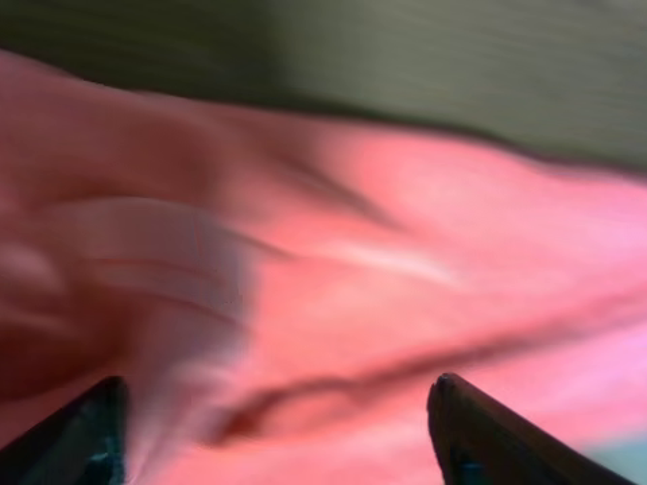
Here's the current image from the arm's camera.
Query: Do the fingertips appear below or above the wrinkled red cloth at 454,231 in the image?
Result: below
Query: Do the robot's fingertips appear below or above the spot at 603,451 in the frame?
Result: above
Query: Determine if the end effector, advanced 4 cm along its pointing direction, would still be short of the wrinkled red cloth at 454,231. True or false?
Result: true
